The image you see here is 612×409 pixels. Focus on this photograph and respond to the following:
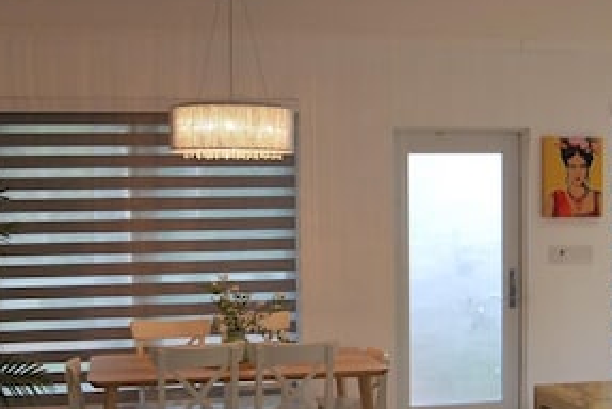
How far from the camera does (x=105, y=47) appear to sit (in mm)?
5757

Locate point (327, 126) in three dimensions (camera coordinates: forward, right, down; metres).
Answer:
(6.04, 0.14, -0.49)

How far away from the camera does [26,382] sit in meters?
3.87

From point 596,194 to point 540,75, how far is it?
90 centimetres

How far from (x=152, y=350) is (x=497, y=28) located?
298 centimetres

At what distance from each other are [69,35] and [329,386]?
2.73 meters

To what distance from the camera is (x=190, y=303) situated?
5913 millimetres

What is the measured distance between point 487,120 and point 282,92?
4.57 feet

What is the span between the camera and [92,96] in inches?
226

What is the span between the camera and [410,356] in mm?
6235

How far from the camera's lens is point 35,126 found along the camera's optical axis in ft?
18.7

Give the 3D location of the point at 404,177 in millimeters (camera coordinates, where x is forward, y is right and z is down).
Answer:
(6213, 645, -172)

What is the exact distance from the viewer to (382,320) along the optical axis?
6.12 m

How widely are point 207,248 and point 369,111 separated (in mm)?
1362

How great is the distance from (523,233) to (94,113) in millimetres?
2915

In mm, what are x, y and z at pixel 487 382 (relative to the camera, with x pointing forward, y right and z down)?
(6377, 1238, 1218)

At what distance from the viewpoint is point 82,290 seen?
5.75 meters

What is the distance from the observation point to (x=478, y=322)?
634 centimetres
